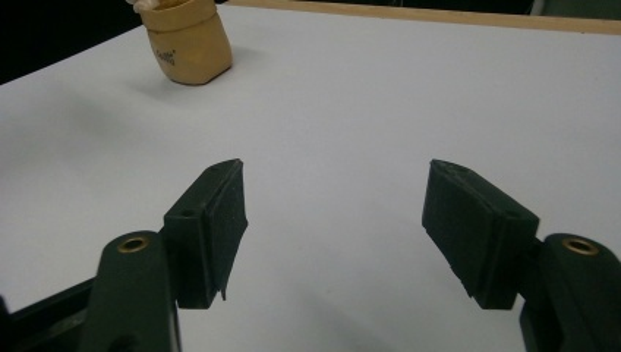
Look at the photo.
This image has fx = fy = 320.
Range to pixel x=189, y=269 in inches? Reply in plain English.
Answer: The depth is 2.8 inches.
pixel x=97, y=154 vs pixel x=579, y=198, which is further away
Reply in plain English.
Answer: Pixel x=97, y=154, I'd say.
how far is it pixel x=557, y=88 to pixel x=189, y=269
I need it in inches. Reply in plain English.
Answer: The distance is about 11.1 inches.
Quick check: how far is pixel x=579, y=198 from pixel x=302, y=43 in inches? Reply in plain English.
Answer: About 12.1 inches, straight-line.
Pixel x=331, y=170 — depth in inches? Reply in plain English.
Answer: I'd say 8.3 inches.
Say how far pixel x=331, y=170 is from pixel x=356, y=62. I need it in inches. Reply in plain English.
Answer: My estimate is 6.2 inches.
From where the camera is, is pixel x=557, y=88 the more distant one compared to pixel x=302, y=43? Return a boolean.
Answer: False
